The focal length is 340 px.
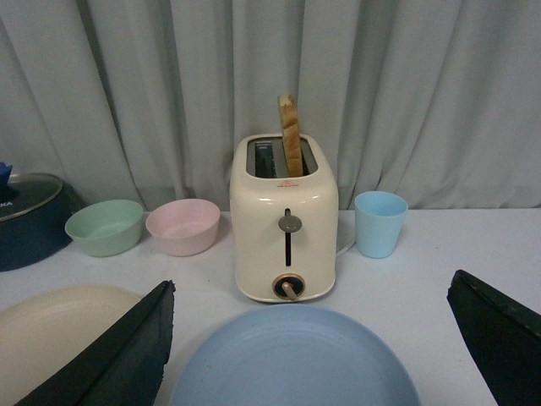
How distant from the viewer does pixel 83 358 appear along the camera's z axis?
0.067 metres

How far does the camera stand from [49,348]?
1.216 ft

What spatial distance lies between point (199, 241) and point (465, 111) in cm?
43.8

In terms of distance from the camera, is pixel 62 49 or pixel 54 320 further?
pixel 62 49

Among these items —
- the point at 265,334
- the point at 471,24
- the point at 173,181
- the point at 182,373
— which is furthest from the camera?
the point at 173,181

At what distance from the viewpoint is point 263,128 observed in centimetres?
51.0

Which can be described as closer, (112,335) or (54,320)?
(112,335)

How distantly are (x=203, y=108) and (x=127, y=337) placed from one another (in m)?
0.453

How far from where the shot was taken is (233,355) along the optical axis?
1.161 ft

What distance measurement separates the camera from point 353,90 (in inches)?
19.23

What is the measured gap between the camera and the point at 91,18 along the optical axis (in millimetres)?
440

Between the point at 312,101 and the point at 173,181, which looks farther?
the point at 173,181

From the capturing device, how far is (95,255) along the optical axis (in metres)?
0.511

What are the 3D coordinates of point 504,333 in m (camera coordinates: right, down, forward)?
(0.054, 0.029, 0.077)

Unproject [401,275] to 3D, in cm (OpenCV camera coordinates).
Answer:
(18.2, 9.5, 46.6)

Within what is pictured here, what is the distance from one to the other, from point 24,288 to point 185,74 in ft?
1.216

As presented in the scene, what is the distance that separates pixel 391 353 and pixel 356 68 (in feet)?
1.208

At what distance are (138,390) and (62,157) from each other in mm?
575

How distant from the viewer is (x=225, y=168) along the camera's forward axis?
552 mm

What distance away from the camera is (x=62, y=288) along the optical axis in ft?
1.385

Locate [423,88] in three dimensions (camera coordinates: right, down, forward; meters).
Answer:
(0.213, -0.165, 0.465)

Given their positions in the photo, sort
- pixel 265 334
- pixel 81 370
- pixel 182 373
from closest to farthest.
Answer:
1. pixel 81 370
2. pixel 182 373
3. pixel 265 334

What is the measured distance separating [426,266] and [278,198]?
0.269 m
